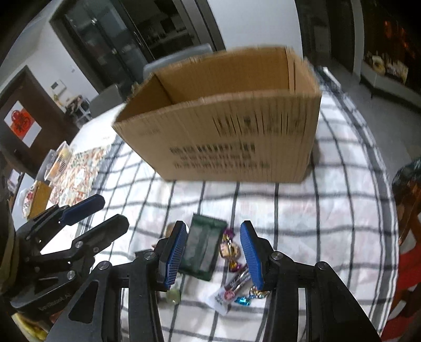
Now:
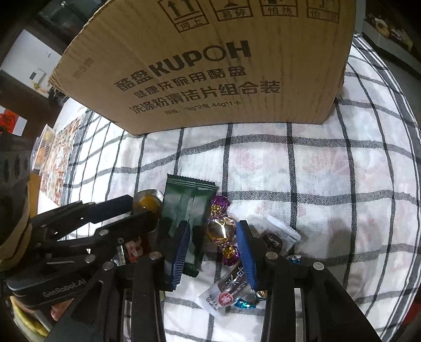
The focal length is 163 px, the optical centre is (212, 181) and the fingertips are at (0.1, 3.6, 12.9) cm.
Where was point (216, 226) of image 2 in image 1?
[225, 247]
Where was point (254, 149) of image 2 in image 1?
[253, 200]
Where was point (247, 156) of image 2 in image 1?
[247, 204]
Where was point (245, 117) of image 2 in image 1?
[248, 179]
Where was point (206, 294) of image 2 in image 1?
[214, 294]
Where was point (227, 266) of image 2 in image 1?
[231, 274]
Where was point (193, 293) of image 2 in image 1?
[205, 295]
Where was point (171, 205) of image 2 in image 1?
[195, 234]
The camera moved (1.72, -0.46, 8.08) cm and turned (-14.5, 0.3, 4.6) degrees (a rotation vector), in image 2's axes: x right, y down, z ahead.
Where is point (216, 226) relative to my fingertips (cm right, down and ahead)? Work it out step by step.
In image 1: (225, 247)
Lens distortion: too large to triangulate
Depth ~ 13.1 cm
Right of the camera = (x - centre x) * depth / focal length = (216 - 212) * 13.1 / 163 = 0.3 cm
Down from the camera = (y - centre y) * depth / focal length = (226 - 181) * 13.1 / 163 = 3.6 cm
Offset = (right, down, depth) - fingertips = (0.3, 3.6, 13.1) - (0.1, 3.6, 12.9) = (0.2, 0.0, 0.2) cm
If I closed now, would that point be between the fingertips? yes
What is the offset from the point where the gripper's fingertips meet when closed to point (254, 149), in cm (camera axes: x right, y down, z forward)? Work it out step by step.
In image 1: (253, 200)
Lens distortion: small
Corrected for the turn = (253, 200) rotated by (14.5, -0.3, -4.6) degrees = (252, 155)
Disparity in y = 155 - 149 = 6 px, too small to triangulate
Depth ~ 14.4 cm
Right of the camera = (x - centre x) * depth / focal length = (254 - 212) * 14.4 / 163 = 3.7 cm
Down from the camera = (y - centre y) * depth / focal length = (149 - 181) * 14.4 / 163 = -2.8 cm
Offset = (right, down, depth) - fingertips = (3.7, -2.8, 14.4) - (0.1, 3.6, 12.9) = (3.6, -6.4, 1.5) cm
If I closed now, would that point be between the fingertips? no
